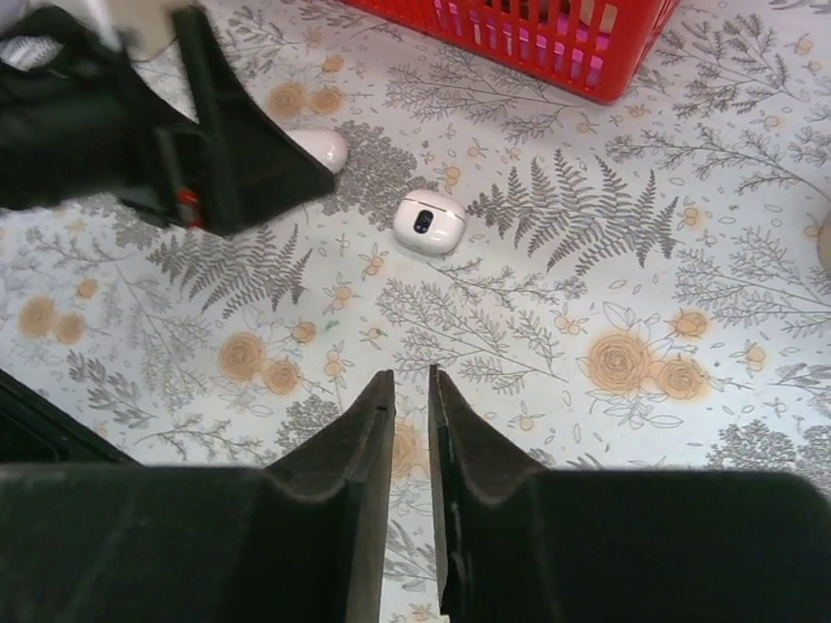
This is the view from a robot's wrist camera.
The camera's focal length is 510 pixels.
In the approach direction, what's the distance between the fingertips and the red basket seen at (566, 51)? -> 0.296 meters.
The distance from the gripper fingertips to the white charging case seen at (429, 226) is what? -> 0.250 meters.
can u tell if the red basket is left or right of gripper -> Going by the photo, right.
